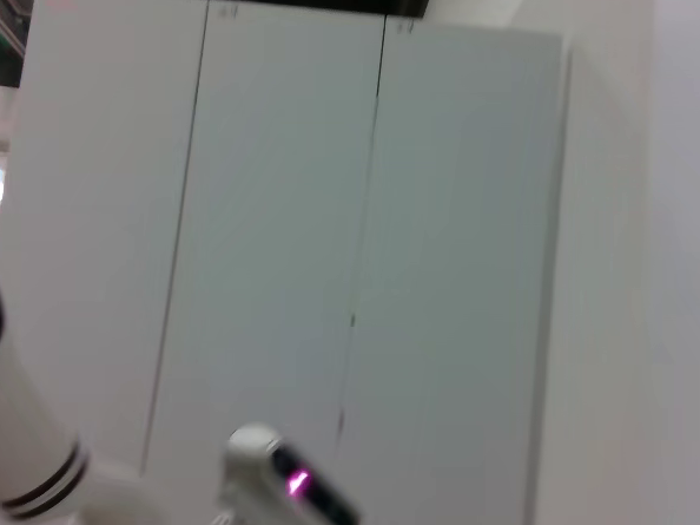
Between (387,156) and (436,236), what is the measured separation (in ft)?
0.50

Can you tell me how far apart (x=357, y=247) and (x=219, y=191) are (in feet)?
0.77

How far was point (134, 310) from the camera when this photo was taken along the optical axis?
1106 millimetres

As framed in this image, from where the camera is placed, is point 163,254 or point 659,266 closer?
point 659,266

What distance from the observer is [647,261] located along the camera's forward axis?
2.736 ft

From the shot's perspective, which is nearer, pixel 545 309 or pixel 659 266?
pixel 659 266

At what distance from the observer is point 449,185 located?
1.15 metres

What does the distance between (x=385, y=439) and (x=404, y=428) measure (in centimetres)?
3.3

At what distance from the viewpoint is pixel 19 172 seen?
1.13 metres

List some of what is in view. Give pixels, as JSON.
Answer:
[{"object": "pink light", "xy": [296, 483]}]

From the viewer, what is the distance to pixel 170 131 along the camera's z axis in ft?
3.77

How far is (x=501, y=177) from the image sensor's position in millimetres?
1155

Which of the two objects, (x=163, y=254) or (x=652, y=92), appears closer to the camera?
(x=652, y=92)

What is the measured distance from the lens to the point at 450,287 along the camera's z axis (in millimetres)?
1128

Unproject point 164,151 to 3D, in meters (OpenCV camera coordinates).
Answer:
(-0.293, -0.175, 1.144)

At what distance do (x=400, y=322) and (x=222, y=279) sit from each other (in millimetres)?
286

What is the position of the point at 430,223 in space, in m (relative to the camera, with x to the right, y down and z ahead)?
(0.130, -0.063, 1.141)

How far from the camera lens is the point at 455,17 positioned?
6.634ft
